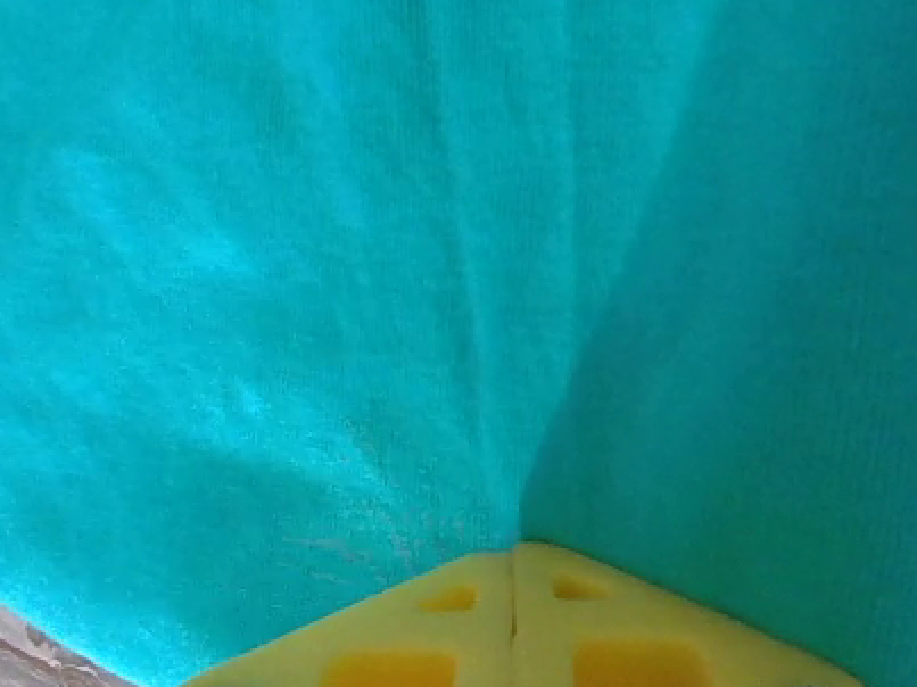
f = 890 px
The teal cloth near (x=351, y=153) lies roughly 52 millimeters from the fingertips.
